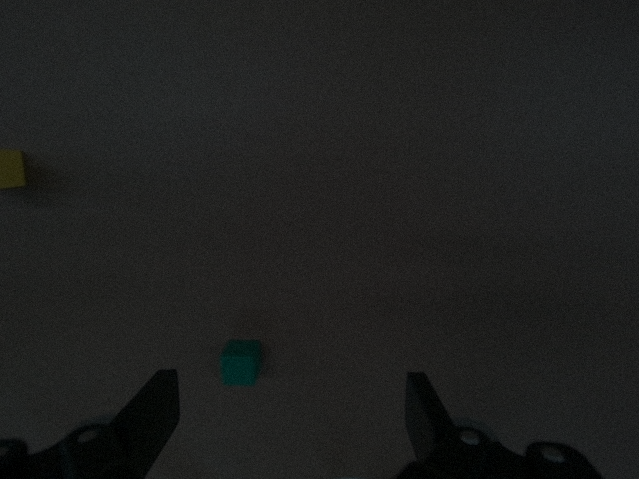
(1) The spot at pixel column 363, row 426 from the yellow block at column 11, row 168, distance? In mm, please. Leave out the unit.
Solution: 646
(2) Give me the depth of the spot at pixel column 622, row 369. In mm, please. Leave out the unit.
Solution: 584
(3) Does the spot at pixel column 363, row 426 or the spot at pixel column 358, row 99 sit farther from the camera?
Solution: spot at pixel column 363, row 426
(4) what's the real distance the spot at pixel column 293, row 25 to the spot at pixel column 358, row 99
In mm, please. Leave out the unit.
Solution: 123
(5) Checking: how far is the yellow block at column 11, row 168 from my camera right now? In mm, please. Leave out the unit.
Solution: 525
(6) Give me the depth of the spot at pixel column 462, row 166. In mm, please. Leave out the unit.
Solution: 521
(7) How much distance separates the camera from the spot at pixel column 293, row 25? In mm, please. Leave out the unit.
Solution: 487
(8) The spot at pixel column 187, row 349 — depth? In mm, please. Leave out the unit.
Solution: 608
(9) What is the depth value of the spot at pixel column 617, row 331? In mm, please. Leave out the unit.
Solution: 569
